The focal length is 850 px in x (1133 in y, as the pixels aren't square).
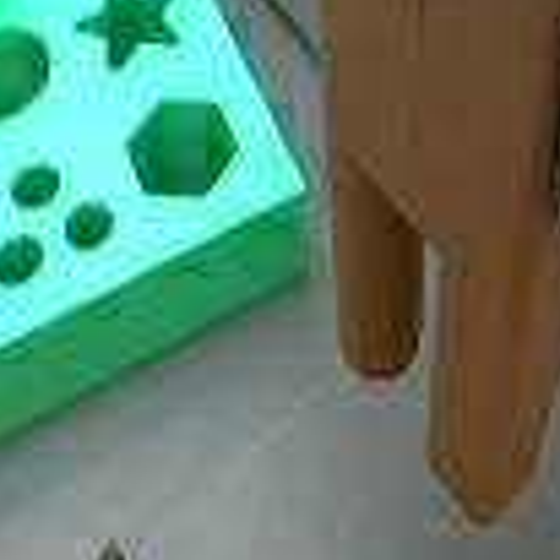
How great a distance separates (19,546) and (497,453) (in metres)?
0.255

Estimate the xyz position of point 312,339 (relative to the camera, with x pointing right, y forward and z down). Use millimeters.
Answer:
(17, 422, 22)

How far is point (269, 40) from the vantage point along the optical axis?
0.516m

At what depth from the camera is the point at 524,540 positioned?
1.215 ft

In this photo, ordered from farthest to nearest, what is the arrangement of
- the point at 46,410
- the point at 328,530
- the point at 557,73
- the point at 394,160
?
the point at 46,410 → the point at 328,530 → the point at 394,160 → the point at 557,73

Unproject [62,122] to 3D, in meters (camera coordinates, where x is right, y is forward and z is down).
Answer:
(-0.103, 0.423, -0.058)

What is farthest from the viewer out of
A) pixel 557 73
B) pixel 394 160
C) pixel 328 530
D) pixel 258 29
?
pixel 258 29

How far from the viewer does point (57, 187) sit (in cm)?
42.0

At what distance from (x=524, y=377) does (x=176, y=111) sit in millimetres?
292

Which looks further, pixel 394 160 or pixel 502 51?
pixel 394 160

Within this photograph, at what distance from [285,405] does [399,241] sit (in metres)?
0.218

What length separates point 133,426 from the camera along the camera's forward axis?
406mm

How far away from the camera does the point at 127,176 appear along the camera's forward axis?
40.7 cm

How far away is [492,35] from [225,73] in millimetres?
323

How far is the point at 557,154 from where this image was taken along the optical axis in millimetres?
127

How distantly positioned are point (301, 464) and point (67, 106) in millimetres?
173

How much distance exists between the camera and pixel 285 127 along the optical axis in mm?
485

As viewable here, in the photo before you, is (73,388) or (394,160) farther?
(73,388)

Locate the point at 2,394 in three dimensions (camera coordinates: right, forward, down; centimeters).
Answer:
(-11.7, 38.8, 3.6)

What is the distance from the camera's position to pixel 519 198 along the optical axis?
0.442 ft

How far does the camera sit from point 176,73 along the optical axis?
0.436 metres

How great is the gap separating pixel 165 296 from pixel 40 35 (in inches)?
5.21

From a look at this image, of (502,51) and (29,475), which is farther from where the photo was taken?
(29,475)
